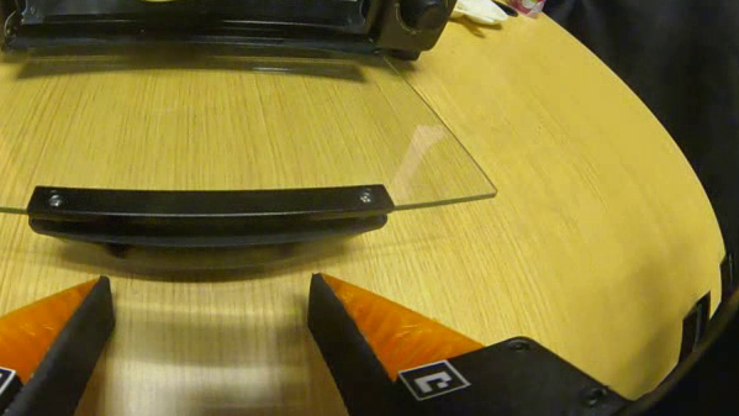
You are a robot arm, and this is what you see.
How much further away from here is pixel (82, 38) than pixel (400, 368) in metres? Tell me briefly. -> Around 0.08 meters, I think.
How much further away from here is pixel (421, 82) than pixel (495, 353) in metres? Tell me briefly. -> Around 0.21 meters, I think.
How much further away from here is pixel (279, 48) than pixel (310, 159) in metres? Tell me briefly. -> Around 0.03 meters, I think.
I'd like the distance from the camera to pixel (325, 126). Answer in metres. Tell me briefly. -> Depth: 0.24 meters.
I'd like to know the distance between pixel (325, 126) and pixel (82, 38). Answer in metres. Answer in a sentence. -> The distance is about 0.17 meters.
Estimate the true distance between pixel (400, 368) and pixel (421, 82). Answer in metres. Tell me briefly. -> Roughly 0.26 meters.
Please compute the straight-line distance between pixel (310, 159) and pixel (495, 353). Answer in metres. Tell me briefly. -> Looks like 0.16 meters.
